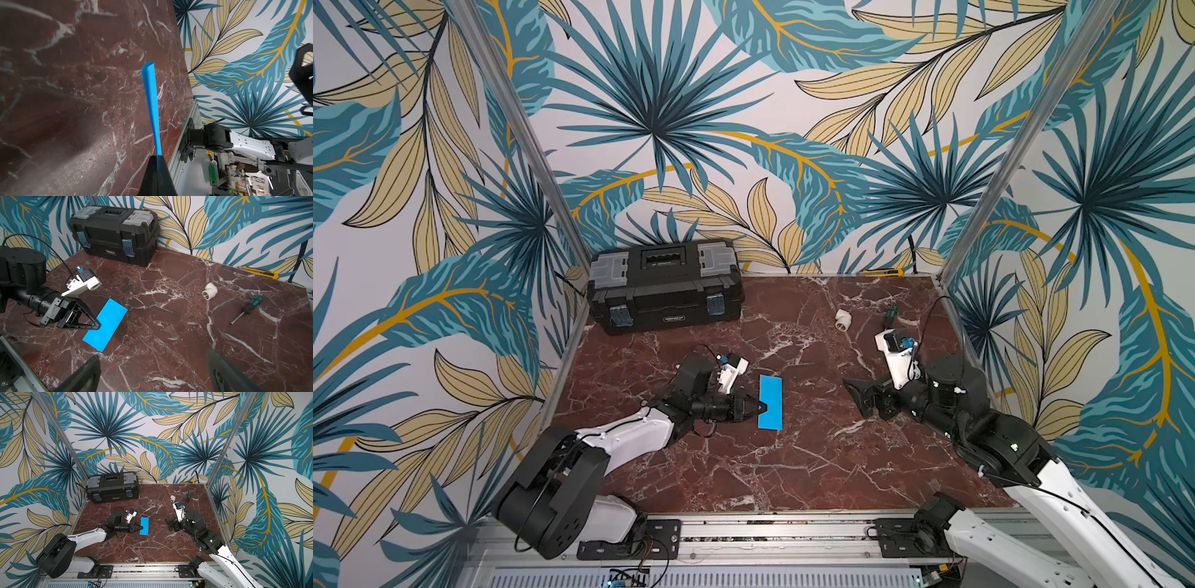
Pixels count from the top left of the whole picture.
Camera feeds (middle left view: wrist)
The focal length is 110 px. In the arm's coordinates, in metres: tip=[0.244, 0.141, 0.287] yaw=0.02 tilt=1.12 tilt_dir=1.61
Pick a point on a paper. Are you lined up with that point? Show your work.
Paper: at (105, 324)
Where the gripper would land if lowered straight down: (158, 375)
Offset right in the image ≈ -0.139 m
Offset up in the image ≈ 0.098 m
Image right, in the arm's axes = (cos(yaw), sin(yaw)) = (cos(0.02), sin(0.02)) = (1.000, 0.020)
Image up, in the arm's axes = (-sin(yaw), cos(yaw)) = (-0.020, 1.000)
Move = offset right × image right + offset up × image up = -0.139 × (1.000, 0.020) + 0.098 × (-0.020, 1.000) = (-0.141, 0.095) m
Target = tip + move = (0.244, 0.141) + (-0.141, 0.095) = (0.103, 0.236) m
Distance to move = √((-0.141)² + 0.095²) = 0.170 m
Lined up (within 0.02 m)? 0.170 ≥ 0.02, so no
